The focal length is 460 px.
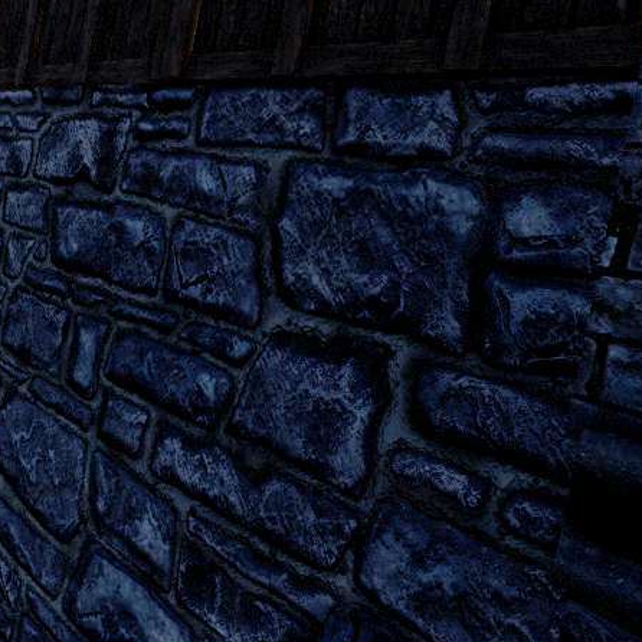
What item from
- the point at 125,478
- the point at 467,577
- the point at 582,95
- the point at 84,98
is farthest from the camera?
the point at 84,98

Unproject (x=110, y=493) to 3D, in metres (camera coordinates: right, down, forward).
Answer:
(-1.39, 1.11, 3.36)

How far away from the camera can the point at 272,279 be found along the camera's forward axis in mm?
2577

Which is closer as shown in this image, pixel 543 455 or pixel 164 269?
pixel 543 455

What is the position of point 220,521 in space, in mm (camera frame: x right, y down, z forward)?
(-547, 1101, 2801)

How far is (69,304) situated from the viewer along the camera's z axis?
12.0 ft

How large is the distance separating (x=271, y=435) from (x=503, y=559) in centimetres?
124

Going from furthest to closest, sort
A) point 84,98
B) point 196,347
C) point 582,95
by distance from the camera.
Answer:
point 84,98
point 196,347
point 582,95

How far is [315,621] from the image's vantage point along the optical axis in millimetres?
2456

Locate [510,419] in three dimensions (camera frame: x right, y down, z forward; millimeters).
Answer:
(784, 394, 1905)

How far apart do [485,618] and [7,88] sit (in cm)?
538

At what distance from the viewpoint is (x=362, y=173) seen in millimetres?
2251

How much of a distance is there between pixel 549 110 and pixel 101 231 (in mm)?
3063

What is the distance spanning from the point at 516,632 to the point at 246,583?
4.60 feet

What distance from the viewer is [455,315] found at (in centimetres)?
201

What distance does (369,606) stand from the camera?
2290mm

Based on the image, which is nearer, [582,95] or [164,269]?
[582,95]

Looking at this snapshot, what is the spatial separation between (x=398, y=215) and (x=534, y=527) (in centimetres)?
143

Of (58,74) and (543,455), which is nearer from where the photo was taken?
(543,455)

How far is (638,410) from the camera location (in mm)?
1261

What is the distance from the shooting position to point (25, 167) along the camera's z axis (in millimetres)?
4063

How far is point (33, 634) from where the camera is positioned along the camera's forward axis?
3831mm

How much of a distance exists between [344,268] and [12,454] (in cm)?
338
